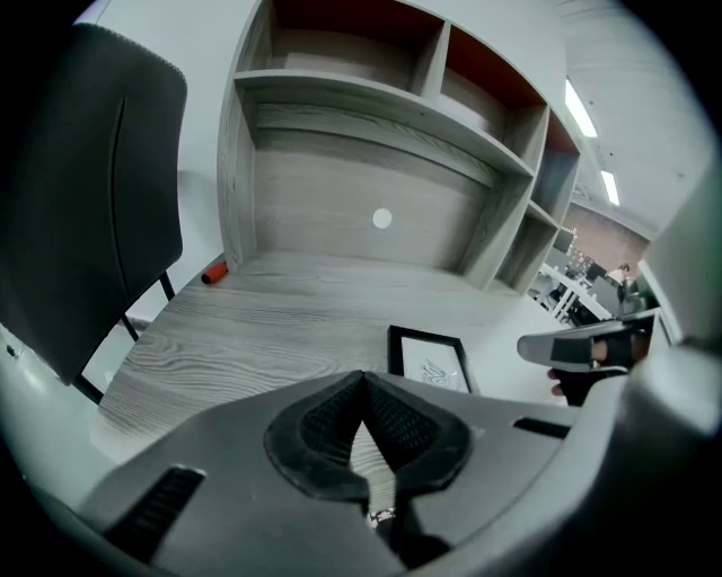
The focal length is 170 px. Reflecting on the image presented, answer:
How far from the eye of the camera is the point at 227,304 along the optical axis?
8.40 inches

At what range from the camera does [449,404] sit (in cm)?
6.1

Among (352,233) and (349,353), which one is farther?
(352,233)

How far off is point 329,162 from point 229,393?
16.48 inches

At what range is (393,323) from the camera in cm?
25.2

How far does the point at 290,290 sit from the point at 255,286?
6.2 centimetres

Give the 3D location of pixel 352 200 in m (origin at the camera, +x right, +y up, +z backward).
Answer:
(-0.017, 0.205, -0.367)

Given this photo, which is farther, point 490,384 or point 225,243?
point 225,243

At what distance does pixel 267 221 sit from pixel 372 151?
0.936 ft

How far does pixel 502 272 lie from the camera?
56.3cm

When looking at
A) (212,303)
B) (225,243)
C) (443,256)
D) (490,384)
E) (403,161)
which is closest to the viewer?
(490,384)

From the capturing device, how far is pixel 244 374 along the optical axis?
0.467 ft

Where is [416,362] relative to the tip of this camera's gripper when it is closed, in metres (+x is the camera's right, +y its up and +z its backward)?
(0.060, -0.035, -0.078)

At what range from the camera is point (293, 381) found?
0.151 meters

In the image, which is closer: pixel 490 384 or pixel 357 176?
pixel 490 384

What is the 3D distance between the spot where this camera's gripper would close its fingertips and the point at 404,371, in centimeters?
8.6

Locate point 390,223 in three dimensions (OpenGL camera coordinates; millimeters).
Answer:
(78, 166, -414)

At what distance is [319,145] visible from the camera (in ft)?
0.942

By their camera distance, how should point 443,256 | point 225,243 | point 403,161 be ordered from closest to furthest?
point 225,243, point 403,161, point 443,256

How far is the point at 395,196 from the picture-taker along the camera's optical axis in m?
0.376

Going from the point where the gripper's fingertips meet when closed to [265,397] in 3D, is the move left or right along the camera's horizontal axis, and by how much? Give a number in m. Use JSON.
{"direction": "left", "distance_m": 0.053}

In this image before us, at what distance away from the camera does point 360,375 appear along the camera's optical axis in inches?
4.08

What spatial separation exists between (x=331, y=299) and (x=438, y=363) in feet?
0.606

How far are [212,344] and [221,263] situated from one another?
18.1 cm

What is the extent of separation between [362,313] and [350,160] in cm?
32.1

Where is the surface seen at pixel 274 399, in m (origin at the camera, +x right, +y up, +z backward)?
(-0.040, -0.052, -0.066)

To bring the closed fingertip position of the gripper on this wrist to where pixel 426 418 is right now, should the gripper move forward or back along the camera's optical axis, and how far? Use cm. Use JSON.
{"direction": "back", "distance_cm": 5.3}
